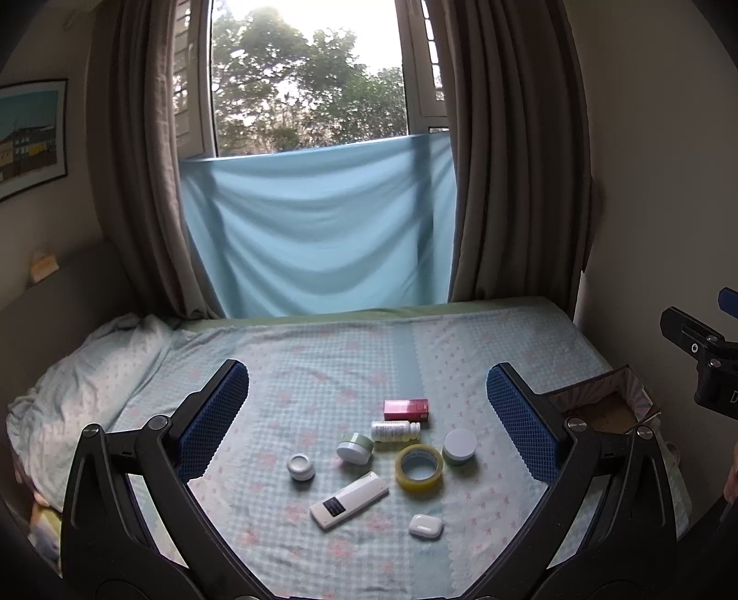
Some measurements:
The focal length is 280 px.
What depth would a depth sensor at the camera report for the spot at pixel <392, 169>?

105.0 centimetres

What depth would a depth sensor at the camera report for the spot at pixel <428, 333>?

88.6 centimetres

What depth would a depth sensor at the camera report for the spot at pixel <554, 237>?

94.4 centimetres

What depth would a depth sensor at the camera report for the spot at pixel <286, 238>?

116.5 centimetres

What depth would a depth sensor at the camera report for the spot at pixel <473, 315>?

93.1 centimetres

